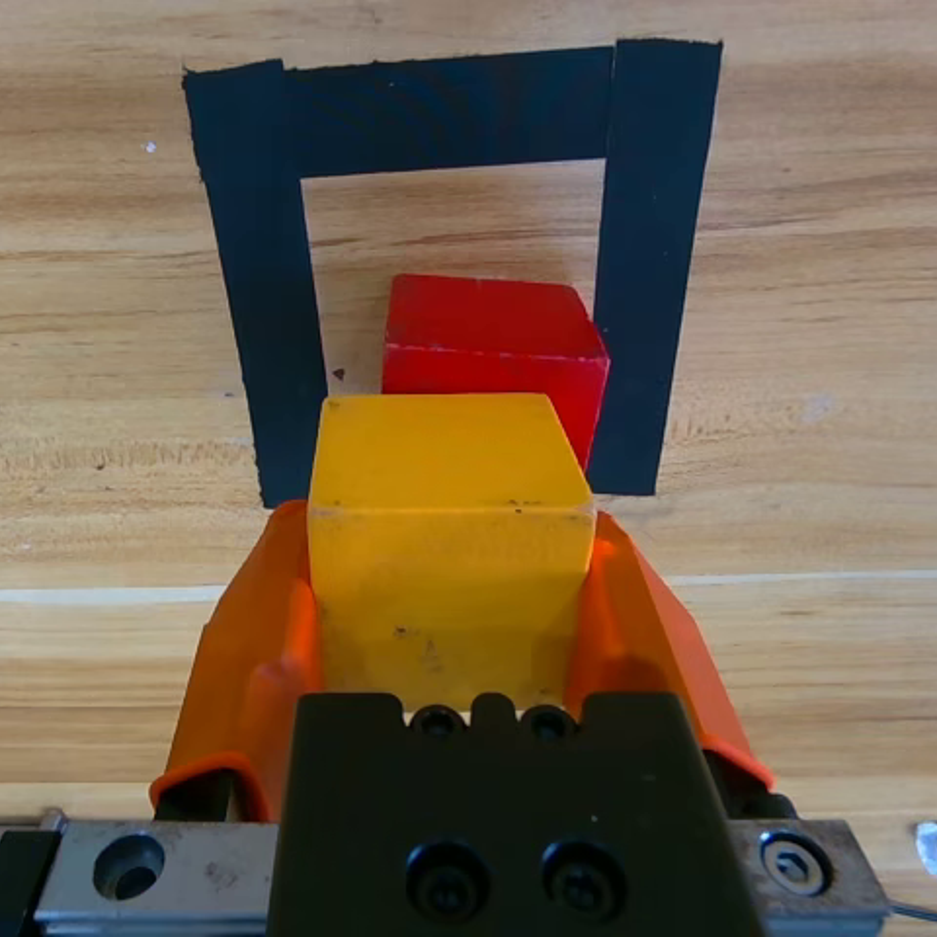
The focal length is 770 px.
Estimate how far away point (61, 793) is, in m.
0.277
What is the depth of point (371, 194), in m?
0.158
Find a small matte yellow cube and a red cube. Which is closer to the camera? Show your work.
Small matte yellow cube: pixel (451, 512), depth ≈ 10.9 cm
Red cube: pixel (459, 336), depth ≈ 14.0 cm
Comparison: 10.9 < 14.0
Closer to the camera: small matte yellow cube
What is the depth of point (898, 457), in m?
0.189
